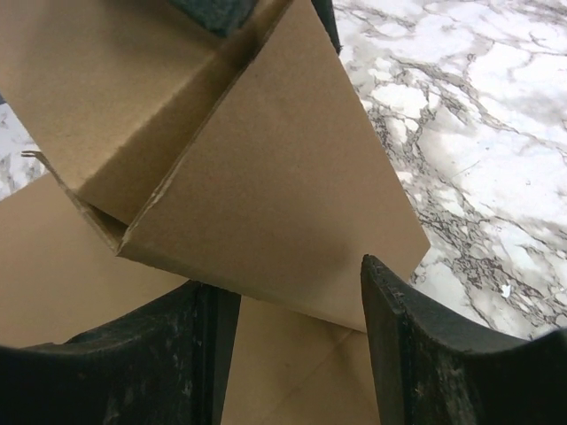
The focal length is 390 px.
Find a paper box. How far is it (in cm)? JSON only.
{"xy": [215, 157], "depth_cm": 8.0}
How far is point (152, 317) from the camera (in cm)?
8.5
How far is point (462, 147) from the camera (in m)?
0.312
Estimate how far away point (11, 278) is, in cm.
29.1
